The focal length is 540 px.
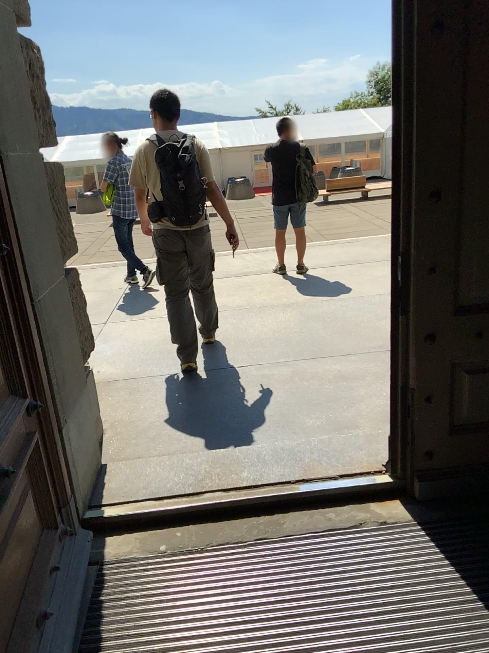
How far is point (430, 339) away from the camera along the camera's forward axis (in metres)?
2.05

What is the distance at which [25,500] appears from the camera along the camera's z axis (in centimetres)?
161

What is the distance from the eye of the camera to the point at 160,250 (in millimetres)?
3631

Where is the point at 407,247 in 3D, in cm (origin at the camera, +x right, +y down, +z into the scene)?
(59, -26, 193)

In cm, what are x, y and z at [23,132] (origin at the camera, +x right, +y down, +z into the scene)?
(-78, -66, 191)

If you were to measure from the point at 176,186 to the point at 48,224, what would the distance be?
1254mm

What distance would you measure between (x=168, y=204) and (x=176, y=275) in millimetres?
482

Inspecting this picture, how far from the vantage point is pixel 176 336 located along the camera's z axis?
3598mm

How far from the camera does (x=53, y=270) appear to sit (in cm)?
216

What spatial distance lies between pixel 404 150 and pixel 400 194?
145 mm

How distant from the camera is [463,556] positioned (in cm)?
191

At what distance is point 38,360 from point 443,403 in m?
1.51

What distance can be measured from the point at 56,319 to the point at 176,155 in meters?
1.51

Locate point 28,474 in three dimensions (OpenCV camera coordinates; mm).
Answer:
(-669, 481, 1680)

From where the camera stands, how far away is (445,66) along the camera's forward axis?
1776mm

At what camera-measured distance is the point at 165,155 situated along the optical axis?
3.23m

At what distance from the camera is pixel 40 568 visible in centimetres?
166
